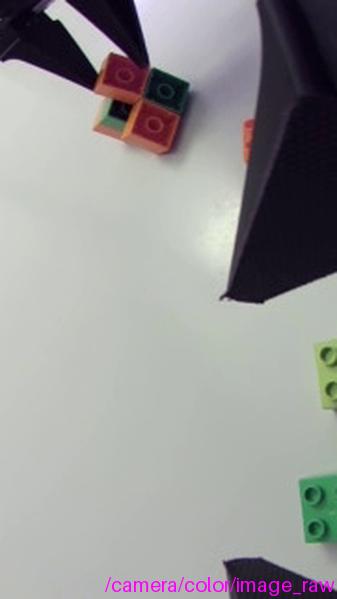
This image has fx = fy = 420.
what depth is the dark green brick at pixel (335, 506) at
0.162 m
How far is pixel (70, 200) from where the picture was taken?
0.373 m
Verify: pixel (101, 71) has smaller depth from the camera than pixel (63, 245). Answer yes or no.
Yes
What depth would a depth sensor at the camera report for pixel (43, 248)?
0.384 m
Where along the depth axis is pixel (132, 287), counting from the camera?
0.299 m
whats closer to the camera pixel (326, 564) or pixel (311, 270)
Pixel (311, 270)
